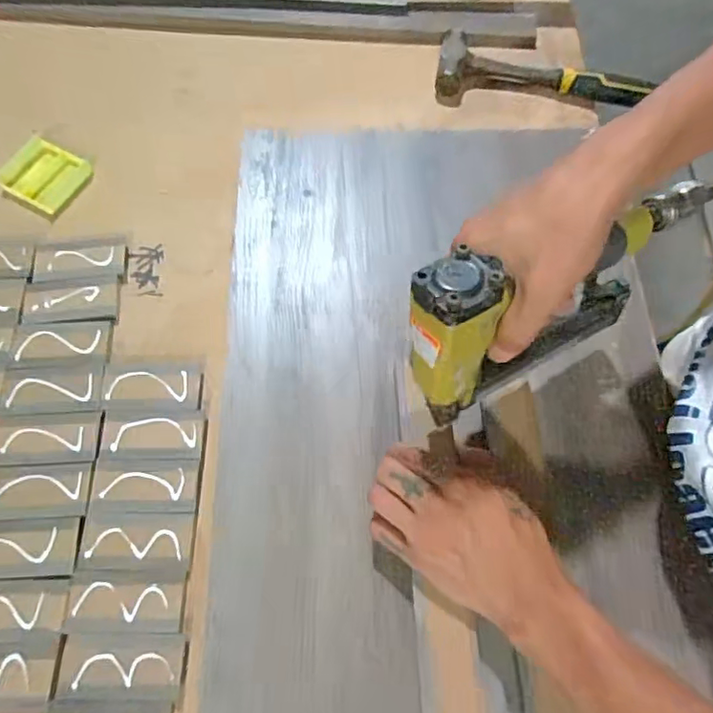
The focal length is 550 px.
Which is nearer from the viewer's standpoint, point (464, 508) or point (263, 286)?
point (464, 508)

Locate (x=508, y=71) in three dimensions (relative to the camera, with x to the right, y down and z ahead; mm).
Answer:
(166, -311, 598)

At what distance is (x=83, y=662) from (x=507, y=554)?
0.29m

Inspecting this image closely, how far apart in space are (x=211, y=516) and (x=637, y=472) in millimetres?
329

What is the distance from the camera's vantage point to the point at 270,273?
50.3 centimetres

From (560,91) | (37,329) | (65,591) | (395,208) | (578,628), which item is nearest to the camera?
(578,628)

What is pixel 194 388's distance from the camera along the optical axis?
45.3 cm

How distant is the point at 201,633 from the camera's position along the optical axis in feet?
1.26

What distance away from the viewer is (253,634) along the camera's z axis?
38.9 cm

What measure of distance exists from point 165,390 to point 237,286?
0.12 m

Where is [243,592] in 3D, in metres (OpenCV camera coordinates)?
(-0.082, 0.170, 0.396)

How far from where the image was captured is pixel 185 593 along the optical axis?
390 millimetres

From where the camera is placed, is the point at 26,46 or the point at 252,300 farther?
the point at 26,46

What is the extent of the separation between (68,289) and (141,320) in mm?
72

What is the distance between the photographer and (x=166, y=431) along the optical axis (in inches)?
17.12

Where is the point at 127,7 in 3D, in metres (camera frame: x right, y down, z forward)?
(-0.263, -0.402, 0.626)

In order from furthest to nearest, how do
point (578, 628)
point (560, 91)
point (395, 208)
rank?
point (560, 91)
point (395, 208)
point (578, 628)

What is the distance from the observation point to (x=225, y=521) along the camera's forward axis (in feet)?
1.34

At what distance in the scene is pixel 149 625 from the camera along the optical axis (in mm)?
380

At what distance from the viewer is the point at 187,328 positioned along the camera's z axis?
1.573 feet

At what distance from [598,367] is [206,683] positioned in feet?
1.27

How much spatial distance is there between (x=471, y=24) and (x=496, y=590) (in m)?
0.60

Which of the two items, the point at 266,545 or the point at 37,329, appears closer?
the point at 266,545
